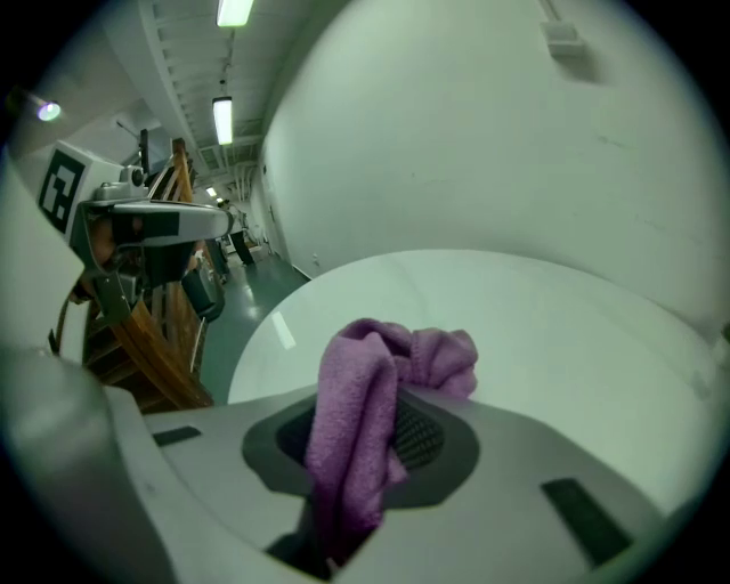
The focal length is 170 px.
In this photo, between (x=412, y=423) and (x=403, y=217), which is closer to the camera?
(x=412, y=423)

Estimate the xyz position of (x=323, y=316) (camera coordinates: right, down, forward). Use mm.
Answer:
(-57, 27, 221)

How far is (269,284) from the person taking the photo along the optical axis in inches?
92.06

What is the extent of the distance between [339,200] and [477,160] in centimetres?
80.7

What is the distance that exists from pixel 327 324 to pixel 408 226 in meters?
0.589

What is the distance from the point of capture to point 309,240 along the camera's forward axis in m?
1.639

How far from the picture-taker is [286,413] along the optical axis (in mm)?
61

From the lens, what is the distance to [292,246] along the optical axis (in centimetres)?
229.4

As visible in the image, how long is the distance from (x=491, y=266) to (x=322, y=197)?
3.955 ft

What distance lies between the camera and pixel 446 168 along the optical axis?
43.9 cm

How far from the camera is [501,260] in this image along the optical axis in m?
0.327

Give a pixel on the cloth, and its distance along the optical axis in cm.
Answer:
(382, 375), 8.1 cm

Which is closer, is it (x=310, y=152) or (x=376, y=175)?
(x=376, y=175)

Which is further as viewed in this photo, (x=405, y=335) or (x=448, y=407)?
(x=405, y=335)

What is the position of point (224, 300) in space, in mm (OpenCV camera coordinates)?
(-1970, 66, 1979)

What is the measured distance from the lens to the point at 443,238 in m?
0.555

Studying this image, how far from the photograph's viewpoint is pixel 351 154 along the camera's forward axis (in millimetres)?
733

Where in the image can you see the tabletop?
[549,332]

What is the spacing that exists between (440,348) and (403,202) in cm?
67.2
